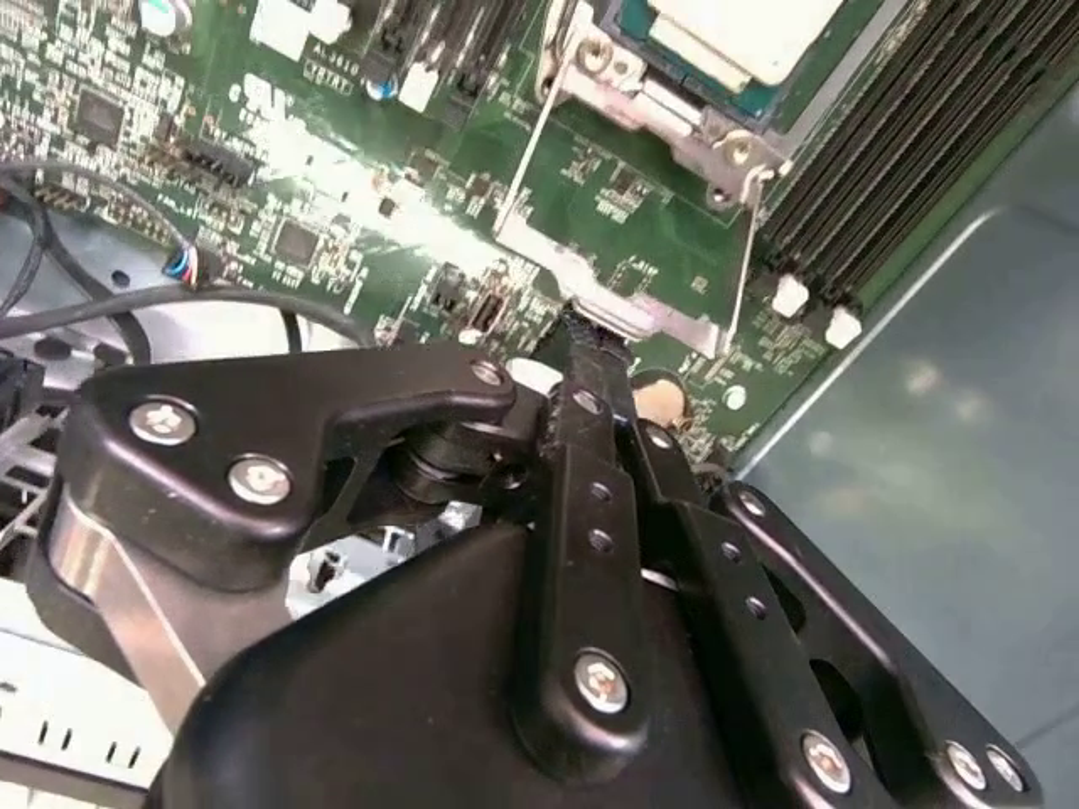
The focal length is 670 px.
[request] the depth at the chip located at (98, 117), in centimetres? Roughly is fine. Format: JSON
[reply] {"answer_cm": 18}
